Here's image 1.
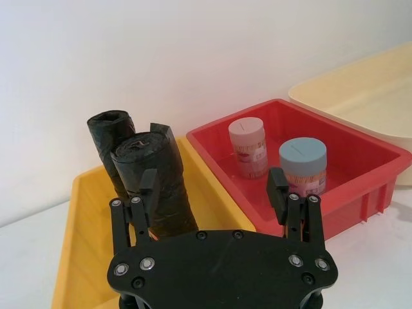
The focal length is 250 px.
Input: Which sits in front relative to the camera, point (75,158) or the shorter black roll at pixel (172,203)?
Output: the shorter black roll at pixel (172,203)
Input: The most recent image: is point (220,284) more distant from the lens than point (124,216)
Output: no
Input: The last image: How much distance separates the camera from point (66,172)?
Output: 45.3 cm
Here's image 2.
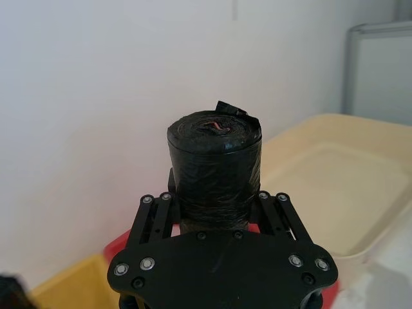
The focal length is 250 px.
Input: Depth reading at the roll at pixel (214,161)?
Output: 13.4 cm
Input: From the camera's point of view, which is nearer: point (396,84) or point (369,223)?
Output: point (369,223)
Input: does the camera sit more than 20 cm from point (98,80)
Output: yes
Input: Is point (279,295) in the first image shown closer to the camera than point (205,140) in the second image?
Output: yes
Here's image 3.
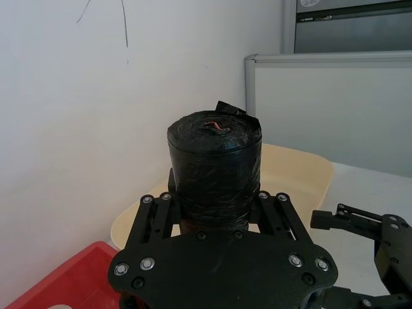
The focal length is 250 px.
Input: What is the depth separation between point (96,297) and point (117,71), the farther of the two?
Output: 5.9 cm
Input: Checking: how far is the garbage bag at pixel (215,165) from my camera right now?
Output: 13.7 cm
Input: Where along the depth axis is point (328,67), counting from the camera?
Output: 71.5 cm
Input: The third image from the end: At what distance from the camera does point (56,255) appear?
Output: 37.5 cm
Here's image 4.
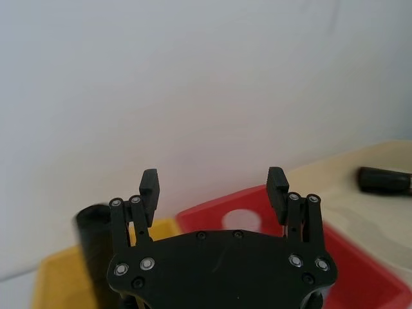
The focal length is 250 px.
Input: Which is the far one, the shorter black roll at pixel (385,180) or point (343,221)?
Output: the shorter black roll at pixel (385,180)
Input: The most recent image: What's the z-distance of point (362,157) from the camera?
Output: 57.1 cm
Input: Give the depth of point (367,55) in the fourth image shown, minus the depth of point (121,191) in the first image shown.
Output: 25.4 cm
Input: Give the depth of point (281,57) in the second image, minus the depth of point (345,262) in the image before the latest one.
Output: 14.5 cm
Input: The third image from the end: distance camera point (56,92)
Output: 31.9 cm
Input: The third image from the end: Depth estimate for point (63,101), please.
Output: 32.5 cm
